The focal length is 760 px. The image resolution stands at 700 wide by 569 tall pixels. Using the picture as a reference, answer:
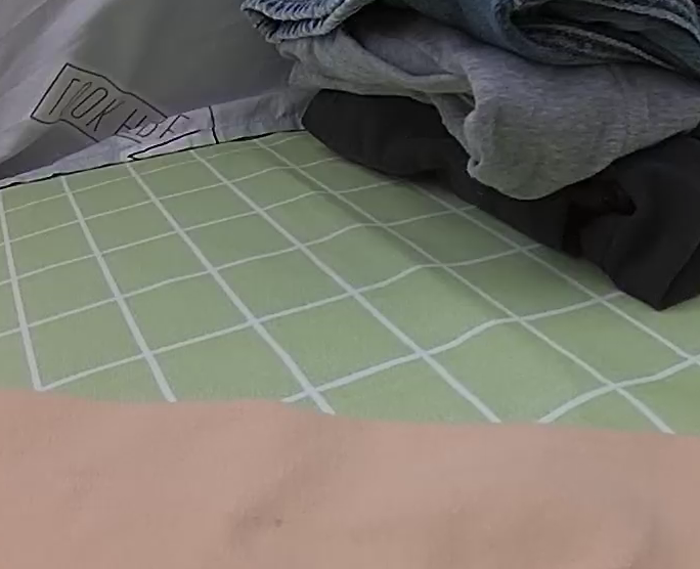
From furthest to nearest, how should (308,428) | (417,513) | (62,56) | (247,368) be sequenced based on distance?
(62,56)
(247,368)
(308,428)
(417,513)

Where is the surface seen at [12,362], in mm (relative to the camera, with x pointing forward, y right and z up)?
(257, -122, -24)

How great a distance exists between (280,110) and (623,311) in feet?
0.91

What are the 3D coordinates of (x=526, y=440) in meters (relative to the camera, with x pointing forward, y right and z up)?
(0.203, 0.048, -0.042)

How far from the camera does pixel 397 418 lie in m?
0.22

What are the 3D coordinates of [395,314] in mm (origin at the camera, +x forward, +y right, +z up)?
(270, 16, -11)

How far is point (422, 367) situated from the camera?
240mm

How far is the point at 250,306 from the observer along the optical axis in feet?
0.92

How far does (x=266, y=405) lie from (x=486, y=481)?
70mm

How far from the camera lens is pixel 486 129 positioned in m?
0.25

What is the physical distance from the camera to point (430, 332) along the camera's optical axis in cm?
25.8

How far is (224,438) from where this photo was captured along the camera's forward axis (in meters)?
0.21

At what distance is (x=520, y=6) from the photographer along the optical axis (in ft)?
0.76

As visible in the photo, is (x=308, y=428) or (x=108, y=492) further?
(x=308, y=428)

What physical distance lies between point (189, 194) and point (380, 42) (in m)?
0.13

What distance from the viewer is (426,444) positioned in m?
0.20

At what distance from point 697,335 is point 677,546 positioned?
0.11m

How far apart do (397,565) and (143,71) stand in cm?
36.2

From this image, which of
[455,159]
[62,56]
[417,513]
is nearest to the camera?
[417,513]

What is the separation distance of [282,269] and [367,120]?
111 mm

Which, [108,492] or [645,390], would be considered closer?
[108,492]

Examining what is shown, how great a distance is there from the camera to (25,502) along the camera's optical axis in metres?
0.19

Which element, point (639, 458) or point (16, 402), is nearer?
point (639, 458)
